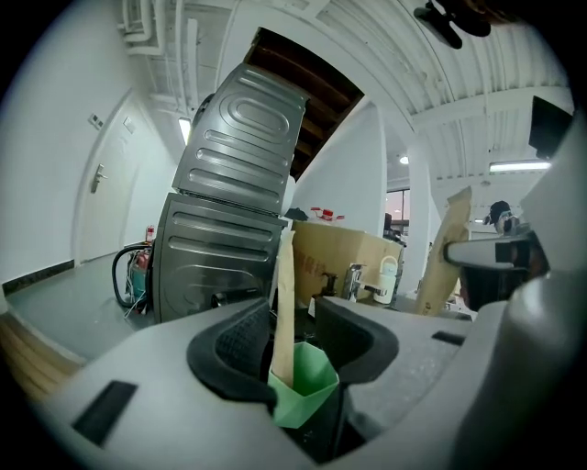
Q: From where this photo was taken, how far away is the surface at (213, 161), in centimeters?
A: 47.2 centimeters.
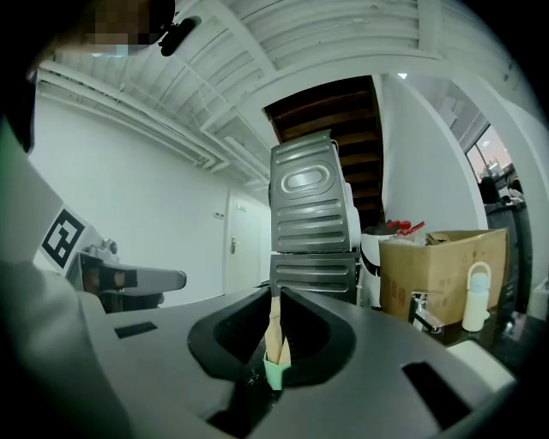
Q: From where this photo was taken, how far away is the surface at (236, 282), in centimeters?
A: 238.3 centimeters.
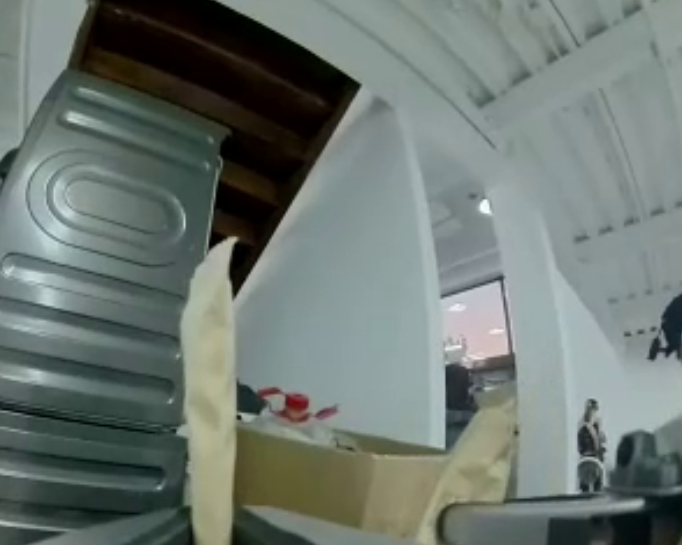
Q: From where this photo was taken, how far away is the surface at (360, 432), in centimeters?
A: 128.2 centimeters.
